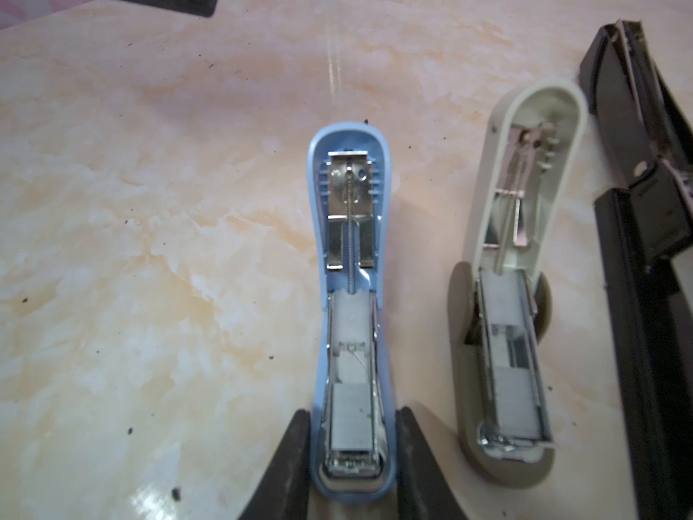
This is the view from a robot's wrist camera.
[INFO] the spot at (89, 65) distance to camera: 10 in.
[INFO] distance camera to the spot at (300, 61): 9 in.
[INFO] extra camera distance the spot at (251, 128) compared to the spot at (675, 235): 3 in.
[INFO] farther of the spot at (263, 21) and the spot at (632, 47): The spot at (263, 21).
